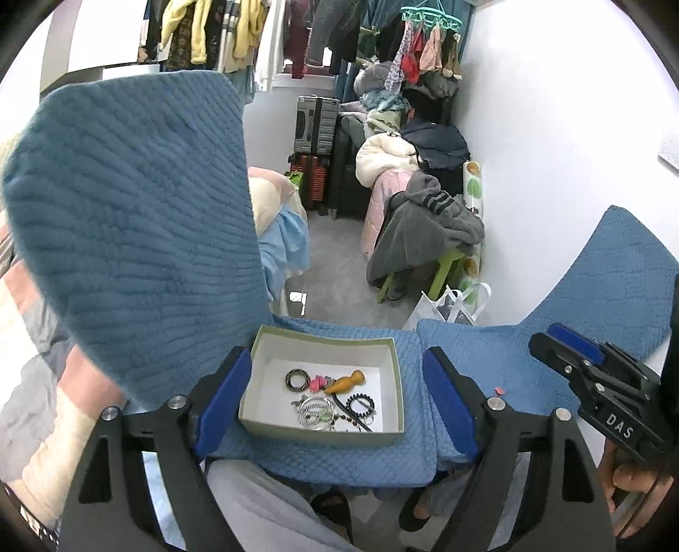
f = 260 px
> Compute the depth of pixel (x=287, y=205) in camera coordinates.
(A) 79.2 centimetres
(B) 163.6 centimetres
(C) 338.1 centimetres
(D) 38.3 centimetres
(A)
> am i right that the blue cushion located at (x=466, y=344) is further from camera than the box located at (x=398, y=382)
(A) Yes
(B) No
(A)
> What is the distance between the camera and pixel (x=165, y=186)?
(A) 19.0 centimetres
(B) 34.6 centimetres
(A)
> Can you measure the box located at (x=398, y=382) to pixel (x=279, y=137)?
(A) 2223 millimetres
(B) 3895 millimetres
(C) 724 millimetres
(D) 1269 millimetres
(A)
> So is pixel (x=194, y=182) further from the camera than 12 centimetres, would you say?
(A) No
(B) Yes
(B)
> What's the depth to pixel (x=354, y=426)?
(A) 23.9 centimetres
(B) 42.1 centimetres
(B)
